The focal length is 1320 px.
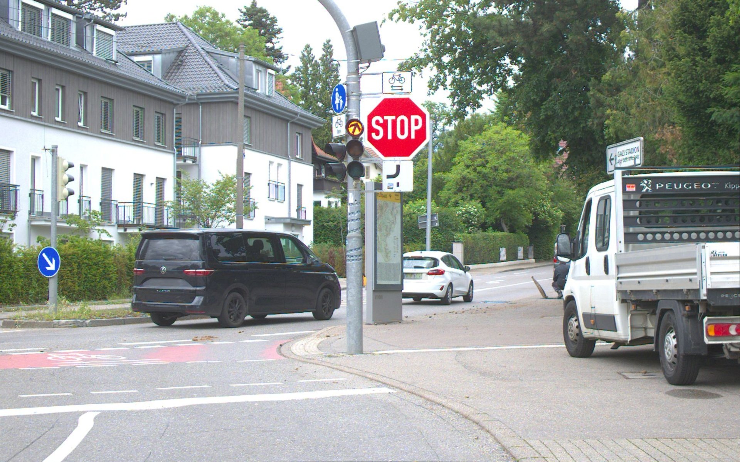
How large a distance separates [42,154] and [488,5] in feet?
85.2

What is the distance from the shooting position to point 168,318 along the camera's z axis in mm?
25637

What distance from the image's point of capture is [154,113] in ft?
197

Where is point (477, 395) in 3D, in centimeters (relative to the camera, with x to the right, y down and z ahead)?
(102, 157, 1233)

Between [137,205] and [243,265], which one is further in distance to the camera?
[137,205]

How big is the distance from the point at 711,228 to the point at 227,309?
471 inches

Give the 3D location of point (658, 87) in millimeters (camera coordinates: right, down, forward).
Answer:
(5063, -2401, 22947)

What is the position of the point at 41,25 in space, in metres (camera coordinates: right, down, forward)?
(-12.99, -7.94, 52.69)

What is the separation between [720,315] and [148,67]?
50037 millimetres

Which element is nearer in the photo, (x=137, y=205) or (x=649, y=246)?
(x=649, y=246)

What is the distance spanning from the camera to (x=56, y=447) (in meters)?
9.34

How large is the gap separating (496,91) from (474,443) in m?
20.8

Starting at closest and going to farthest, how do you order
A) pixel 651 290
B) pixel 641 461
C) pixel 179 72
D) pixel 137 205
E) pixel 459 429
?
pixel 641 461 → pixel 459 429 → pixel 651 290 → pixel 137 205 → pixel 179 72

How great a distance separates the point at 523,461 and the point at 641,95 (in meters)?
15.1

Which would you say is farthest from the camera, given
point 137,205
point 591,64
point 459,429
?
point 137,205

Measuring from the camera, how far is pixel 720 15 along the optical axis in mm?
19088

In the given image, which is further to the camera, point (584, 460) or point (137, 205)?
point (137, 205)

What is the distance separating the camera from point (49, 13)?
53.4 meters

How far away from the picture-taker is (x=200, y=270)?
24.1m

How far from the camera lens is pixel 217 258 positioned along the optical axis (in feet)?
80.0

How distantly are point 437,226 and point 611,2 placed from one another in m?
47.5

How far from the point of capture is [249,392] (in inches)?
507

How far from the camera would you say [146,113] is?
195 feet
